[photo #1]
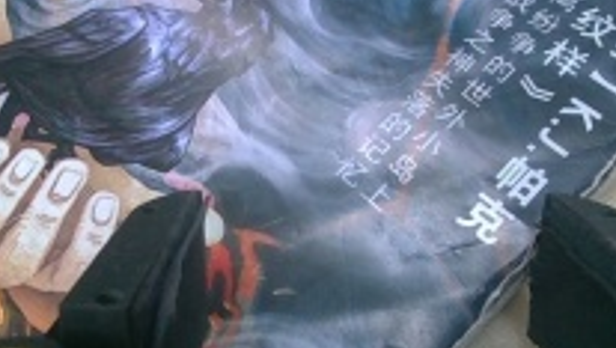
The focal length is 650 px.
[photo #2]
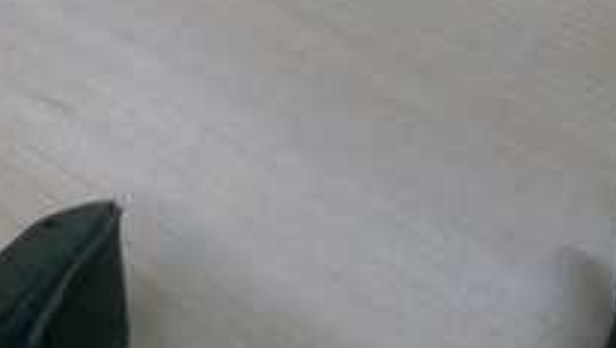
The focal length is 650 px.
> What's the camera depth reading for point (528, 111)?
12.0 centimeters
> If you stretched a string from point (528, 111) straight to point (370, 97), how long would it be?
2.9 centimeters
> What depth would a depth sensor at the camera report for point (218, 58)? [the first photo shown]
11.4 centimeters
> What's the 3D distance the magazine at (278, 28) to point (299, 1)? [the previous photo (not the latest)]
0.7 centimeters
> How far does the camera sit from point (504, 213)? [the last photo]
11.3 centimeters
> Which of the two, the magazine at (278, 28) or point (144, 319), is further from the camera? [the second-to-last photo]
the magazine at (278, 28)
